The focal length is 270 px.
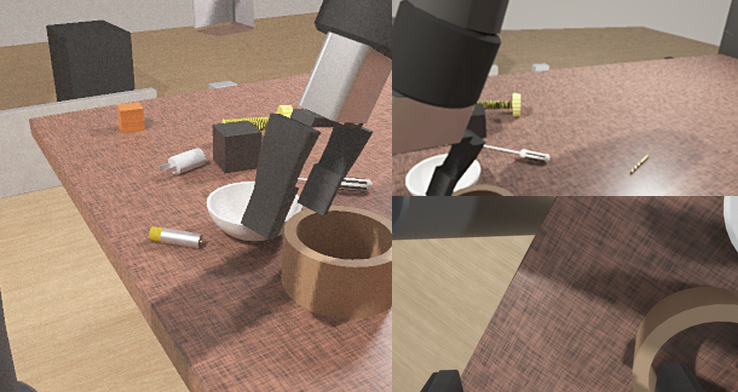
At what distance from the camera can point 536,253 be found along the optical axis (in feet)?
0.713

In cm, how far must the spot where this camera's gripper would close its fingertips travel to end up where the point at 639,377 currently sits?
6.2

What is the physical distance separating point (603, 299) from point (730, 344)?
0.094 meters

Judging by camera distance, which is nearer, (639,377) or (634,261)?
(639,377)

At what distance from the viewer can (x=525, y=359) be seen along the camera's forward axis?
242 millimetres

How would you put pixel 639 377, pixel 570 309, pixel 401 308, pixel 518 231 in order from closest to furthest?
pixel 639 377, pixel 570 309, pixel 518 231, pixel 401 308

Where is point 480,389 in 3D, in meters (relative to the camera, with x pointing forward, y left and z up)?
(0.263, 0.081, -0.092)

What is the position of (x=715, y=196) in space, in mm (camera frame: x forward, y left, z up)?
(175, -96, 62)

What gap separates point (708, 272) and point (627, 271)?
0.174 ft

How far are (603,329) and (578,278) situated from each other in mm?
45

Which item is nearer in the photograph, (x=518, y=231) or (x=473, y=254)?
(x=518, y=231)

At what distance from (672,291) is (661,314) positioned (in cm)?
3.3

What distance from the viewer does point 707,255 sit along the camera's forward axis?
0.603ft

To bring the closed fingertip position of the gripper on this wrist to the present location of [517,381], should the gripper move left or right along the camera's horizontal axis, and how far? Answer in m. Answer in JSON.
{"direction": "left", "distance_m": 0.041}

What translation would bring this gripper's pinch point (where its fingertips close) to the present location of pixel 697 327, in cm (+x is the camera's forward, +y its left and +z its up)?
(7.0, -9.6, 1.8)

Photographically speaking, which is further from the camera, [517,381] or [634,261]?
[517,381]

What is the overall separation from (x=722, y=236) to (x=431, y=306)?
109.7 centimetres

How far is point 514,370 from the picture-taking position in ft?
0.811

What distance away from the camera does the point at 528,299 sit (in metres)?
0.228

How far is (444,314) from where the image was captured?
106.8cm

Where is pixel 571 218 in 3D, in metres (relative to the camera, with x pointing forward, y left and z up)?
(0.204, -0.005, 0.056)

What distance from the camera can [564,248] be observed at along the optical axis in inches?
8.28

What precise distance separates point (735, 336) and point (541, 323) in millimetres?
143

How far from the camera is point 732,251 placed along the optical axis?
0.179 meters

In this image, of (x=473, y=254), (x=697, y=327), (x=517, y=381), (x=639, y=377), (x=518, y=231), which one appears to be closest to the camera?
(x=639, y=377)

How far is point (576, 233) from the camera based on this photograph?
0.205m
